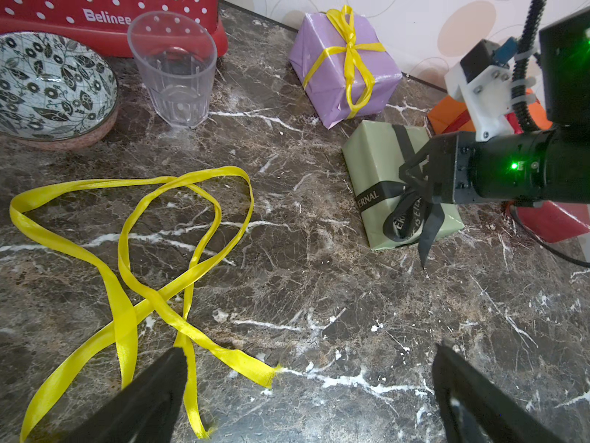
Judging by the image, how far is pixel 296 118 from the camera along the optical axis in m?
0.404

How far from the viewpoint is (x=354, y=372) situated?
307mm

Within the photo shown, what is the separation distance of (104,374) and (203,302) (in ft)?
0.323

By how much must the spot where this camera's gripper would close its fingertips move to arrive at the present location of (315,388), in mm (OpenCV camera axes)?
(19, 132, 192)

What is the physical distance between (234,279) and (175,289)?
0.062 meters

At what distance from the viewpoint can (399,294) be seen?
0.361 m

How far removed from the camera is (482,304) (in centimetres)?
40.5

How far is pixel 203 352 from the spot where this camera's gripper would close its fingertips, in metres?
0.214

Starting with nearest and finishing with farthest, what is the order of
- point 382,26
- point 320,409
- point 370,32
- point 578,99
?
1. point 578,99
2. point 320,409
3. point 370,32
4. point 382,26

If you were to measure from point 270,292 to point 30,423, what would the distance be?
0.219 meters

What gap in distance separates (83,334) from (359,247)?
0.326 metres

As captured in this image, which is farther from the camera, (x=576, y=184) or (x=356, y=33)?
(x=356, y=33)

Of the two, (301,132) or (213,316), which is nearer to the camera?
(213,316)

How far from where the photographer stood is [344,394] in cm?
29.5

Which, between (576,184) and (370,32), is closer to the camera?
(576,184)

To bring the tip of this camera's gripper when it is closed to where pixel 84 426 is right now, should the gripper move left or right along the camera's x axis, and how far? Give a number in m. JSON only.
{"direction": "left", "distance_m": 0.057}

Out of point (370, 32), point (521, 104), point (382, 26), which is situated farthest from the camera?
point (382, 26)

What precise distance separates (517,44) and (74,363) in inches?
18.80

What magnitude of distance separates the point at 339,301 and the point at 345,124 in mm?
281

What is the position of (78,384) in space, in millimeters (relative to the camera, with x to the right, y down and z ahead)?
(-193, 136, 232)

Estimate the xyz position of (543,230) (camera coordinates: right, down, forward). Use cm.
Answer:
(52.5, 1.7, 49.3)

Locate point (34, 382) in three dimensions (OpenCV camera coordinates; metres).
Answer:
(-0.222, 0.129, 0.224)

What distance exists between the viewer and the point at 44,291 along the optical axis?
0.804ft

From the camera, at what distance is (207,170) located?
31.4 cm

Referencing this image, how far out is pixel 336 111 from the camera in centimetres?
38.6

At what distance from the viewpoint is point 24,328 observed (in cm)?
23.3

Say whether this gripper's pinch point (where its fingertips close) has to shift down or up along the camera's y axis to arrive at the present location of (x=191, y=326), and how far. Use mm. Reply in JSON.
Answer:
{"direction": "down", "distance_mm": 54}
